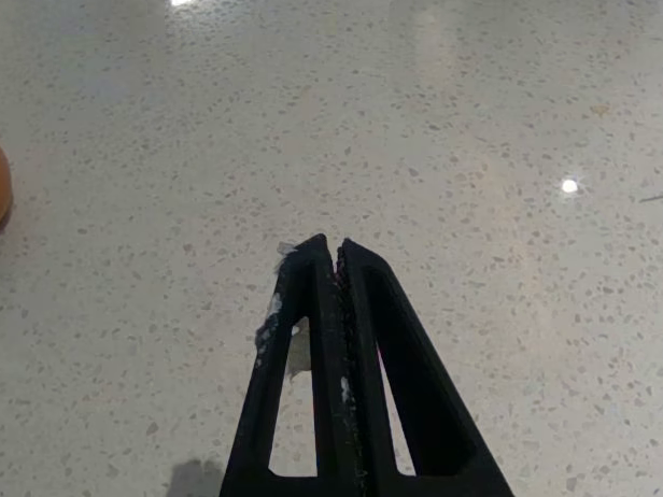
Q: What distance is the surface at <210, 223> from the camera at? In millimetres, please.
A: 325 mm.
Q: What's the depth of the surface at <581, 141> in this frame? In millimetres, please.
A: 356 mm.
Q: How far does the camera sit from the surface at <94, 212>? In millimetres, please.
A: 329 mm.
